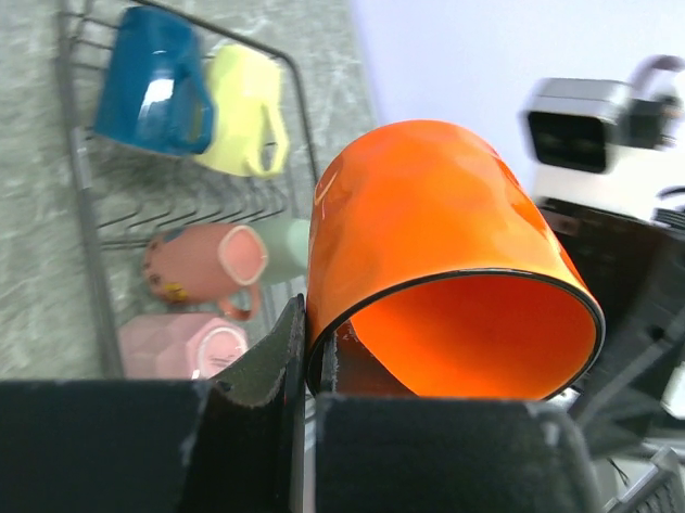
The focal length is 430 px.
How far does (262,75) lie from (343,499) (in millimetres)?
428

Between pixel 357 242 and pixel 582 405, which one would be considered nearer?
pixel 357 242

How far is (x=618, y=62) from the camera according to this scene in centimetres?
64.3

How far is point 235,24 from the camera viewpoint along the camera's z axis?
588 mm

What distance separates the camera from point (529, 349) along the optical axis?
0.147 m

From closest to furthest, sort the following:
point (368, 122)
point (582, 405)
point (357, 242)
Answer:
1. point (357, 242)
2. point (582, 405)
3. point (368, 122)

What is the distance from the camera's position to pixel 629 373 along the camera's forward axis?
17.4cm

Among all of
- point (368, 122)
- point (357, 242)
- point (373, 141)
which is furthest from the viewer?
point (368, 122)

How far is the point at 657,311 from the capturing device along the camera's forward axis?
17.7 centimetres

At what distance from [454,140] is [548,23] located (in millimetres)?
707

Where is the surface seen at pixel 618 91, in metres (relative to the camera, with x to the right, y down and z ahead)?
(0.121, -0.072, 0.186)

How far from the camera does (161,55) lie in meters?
0.345

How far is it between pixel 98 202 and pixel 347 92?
0.513 metres

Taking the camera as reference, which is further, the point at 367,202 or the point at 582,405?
the point at 582,405

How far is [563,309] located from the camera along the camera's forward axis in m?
0.131

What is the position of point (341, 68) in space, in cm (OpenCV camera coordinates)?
(-0.2, -34.4, 77.8)

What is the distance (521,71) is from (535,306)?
0.711 metres

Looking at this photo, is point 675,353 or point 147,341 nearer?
point 675,353

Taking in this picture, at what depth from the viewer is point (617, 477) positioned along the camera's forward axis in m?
0.632

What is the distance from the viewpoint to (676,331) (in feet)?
0.569

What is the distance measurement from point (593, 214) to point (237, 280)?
0.888ft

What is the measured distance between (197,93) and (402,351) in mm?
290

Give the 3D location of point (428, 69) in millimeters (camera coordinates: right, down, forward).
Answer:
(166, -360, 821)
